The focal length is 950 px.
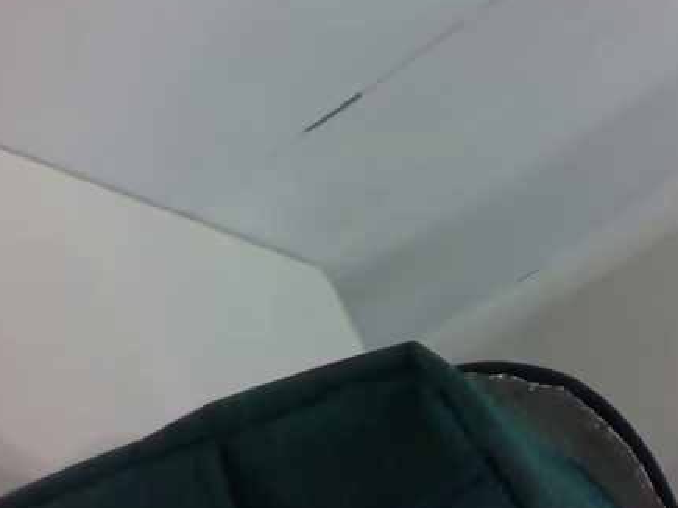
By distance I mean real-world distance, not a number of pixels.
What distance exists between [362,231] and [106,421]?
1.346 feet

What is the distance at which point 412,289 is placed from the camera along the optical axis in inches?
41.19

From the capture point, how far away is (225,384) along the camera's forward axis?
0.56m

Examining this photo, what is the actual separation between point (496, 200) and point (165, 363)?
47.7cm

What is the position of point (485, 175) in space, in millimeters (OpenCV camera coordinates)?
(128, -69, 829)

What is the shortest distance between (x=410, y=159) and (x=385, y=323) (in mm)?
436

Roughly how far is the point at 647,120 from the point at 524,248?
260mm

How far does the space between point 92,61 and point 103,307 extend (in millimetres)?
122

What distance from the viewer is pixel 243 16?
1.533 feet

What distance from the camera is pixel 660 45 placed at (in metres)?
0.74

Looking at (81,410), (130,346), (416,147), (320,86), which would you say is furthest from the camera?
(416,147)

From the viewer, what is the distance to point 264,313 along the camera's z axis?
0.67 m

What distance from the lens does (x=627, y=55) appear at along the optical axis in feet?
2.40

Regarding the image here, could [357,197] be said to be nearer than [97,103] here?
No

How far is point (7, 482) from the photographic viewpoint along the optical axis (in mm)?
359

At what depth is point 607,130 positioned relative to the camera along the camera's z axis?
867mm

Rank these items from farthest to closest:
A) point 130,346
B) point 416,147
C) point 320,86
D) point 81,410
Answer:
point 416,147
point 320,86
point 130,346
point 81,410

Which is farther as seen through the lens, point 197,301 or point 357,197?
point 357,197

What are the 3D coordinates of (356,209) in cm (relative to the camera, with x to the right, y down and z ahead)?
(1.4, -3.6, 76.2)

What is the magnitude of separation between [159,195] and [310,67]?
12.8 cm

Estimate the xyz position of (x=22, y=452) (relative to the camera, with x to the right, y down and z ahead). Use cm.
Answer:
(-12.4, 7.8, 37.4)

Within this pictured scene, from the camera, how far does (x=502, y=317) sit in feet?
4.65

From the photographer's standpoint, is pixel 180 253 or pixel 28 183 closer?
pixel 28 183
